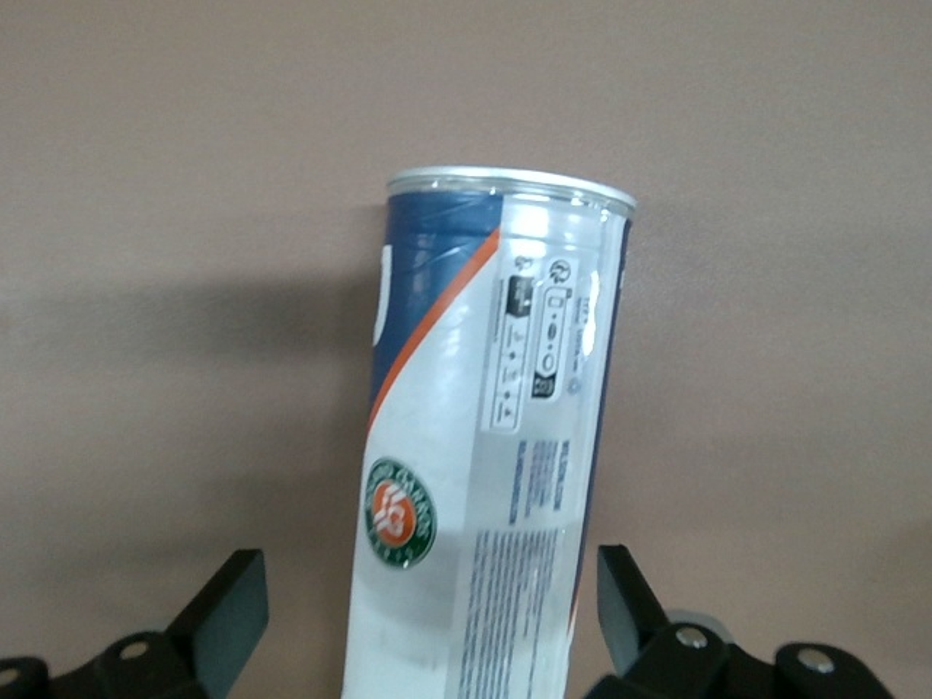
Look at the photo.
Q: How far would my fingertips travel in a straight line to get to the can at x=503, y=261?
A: approx. 0.088 metres
